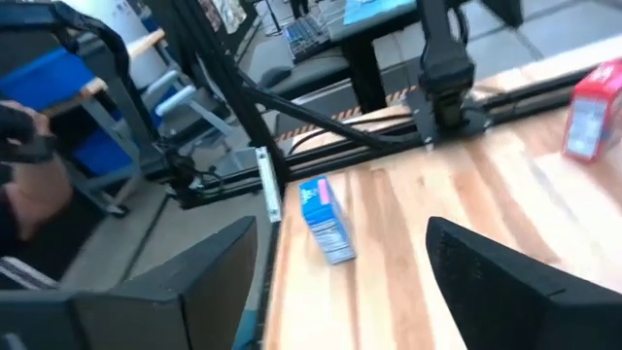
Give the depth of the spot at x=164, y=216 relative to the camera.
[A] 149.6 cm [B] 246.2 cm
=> B
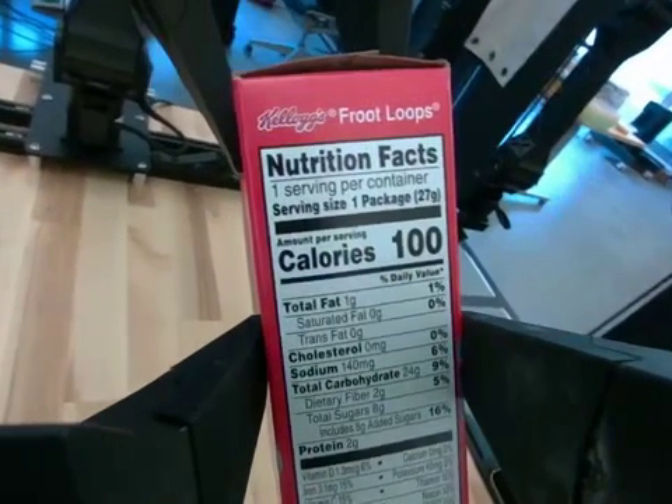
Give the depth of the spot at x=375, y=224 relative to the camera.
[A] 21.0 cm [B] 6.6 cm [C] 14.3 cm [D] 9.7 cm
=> D
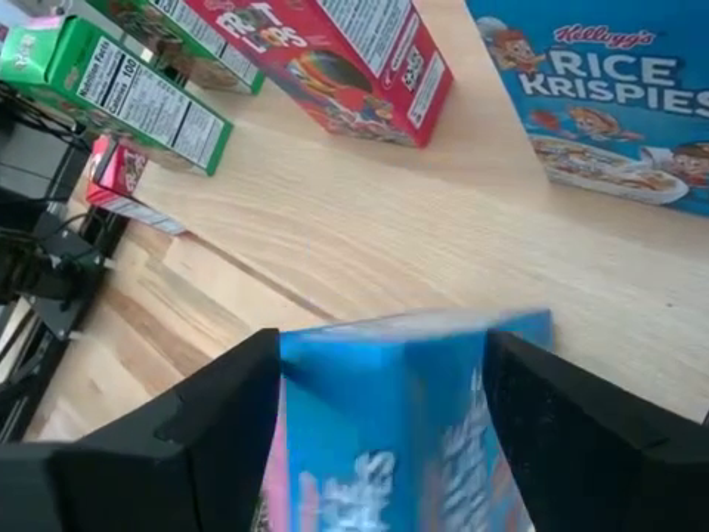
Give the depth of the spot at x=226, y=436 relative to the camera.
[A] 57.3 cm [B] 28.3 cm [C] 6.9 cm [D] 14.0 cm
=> C
